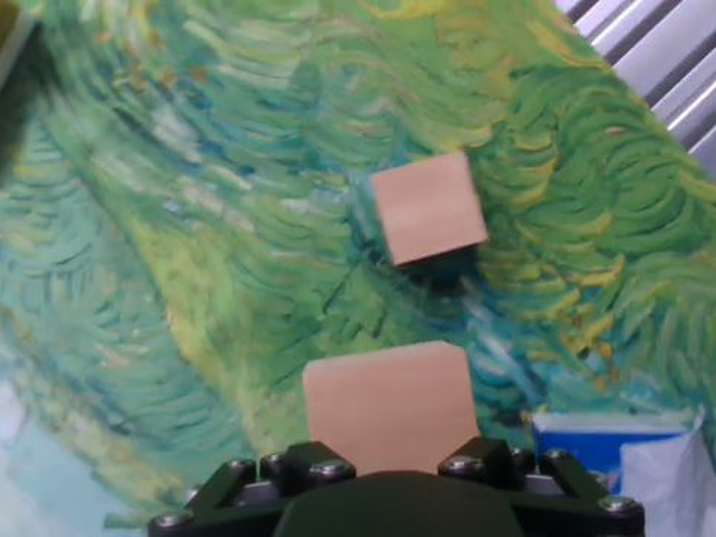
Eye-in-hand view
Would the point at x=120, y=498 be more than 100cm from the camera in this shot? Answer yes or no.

no

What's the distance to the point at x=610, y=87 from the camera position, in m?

0.459m

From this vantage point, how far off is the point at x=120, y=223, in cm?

48.0cm

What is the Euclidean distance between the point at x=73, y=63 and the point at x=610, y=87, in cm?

37.2cm

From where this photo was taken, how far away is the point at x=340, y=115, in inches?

18.5in

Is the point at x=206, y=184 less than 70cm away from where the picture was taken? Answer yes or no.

yes

